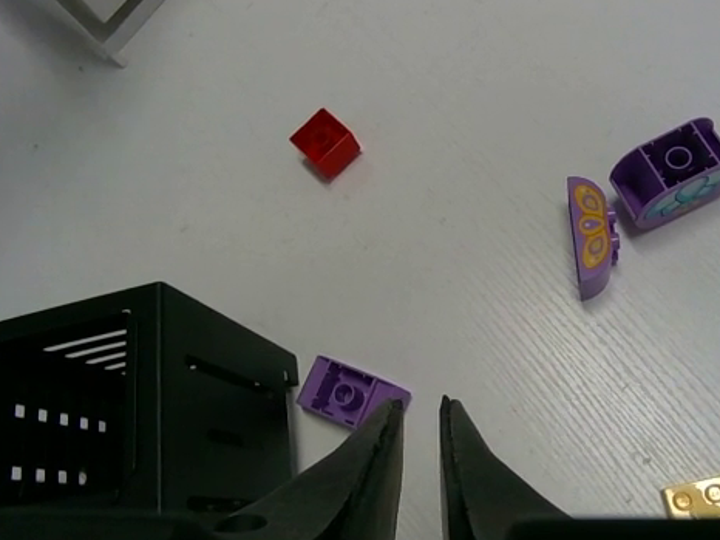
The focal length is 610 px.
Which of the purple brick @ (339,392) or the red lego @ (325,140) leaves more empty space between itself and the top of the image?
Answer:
the purple brick
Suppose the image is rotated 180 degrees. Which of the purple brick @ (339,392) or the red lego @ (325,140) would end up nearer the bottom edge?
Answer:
the red lego
